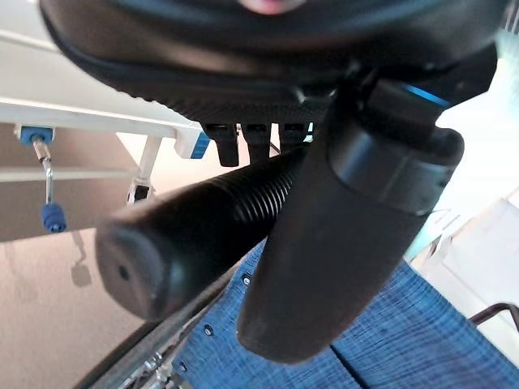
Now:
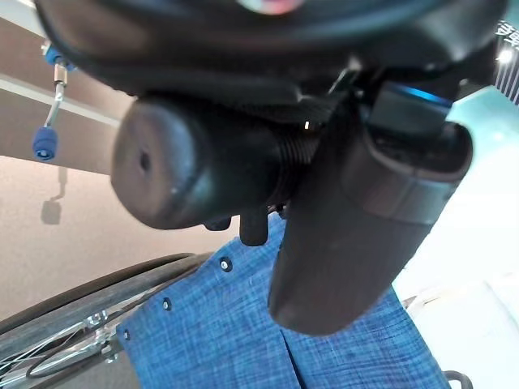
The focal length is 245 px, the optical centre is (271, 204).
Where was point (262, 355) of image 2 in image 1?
hidden
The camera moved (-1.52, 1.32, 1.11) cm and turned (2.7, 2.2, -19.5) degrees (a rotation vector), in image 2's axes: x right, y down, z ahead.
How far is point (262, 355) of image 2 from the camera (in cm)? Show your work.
In image 1: hidden, so can't triangulate
Estimated depth ≈ 19.7 cm
